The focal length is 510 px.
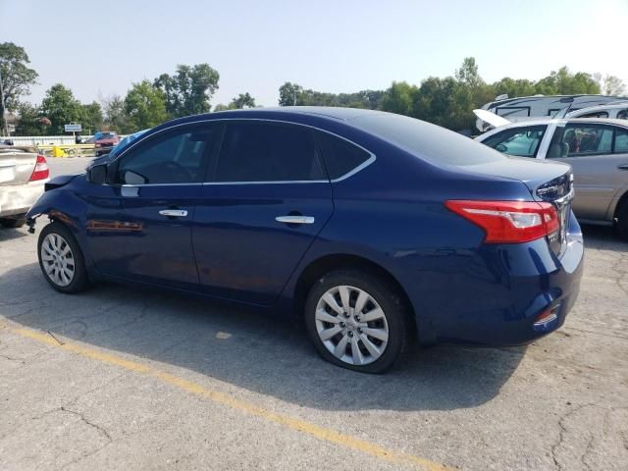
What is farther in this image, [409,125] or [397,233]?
[409,125]

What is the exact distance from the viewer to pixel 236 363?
3531 millimetres

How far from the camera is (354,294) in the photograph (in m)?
3.27

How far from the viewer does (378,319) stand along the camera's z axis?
3.20 meters

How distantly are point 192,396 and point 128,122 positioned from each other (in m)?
80.2

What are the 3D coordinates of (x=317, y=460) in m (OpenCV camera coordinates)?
(0.02, 1.10, 2.50)

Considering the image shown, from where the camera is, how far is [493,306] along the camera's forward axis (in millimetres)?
2846

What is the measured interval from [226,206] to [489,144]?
5150mm

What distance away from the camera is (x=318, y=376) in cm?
333

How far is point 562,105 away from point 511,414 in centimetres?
1321

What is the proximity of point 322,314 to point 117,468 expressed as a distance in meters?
1.49

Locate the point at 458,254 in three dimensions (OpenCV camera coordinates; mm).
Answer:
(806, 107, 2861)

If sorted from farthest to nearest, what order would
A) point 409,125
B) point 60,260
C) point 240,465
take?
point 60,260, point 409,125, point 240,465

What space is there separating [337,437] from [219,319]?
1916 millimetres

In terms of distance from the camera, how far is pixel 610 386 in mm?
3107

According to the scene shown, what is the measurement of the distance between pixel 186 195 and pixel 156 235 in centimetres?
44

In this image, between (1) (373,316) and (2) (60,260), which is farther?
(2) (60,260)

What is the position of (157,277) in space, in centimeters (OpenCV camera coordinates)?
(-128, 34, 421)

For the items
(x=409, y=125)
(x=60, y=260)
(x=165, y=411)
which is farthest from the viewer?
(x=60, y=260)

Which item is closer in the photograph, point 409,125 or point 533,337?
point 533,337

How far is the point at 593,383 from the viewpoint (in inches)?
124

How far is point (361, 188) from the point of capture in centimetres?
319

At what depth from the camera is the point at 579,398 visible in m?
2.97
